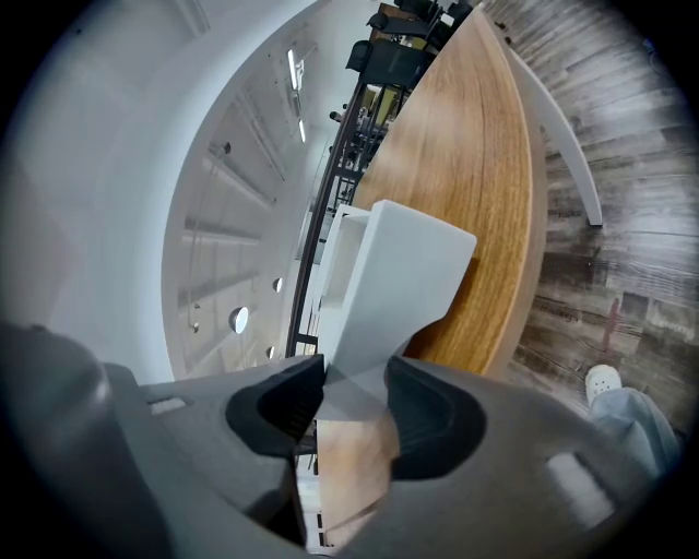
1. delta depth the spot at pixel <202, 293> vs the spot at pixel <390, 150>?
2.55 m
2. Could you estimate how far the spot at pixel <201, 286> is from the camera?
2.87 m
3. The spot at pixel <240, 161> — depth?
3.09 m
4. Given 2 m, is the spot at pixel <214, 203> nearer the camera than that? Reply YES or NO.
NO
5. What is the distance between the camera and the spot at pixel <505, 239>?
0.07 m
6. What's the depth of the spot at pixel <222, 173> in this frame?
2.66 m
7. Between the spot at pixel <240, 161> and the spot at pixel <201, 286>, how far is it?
3.11 m
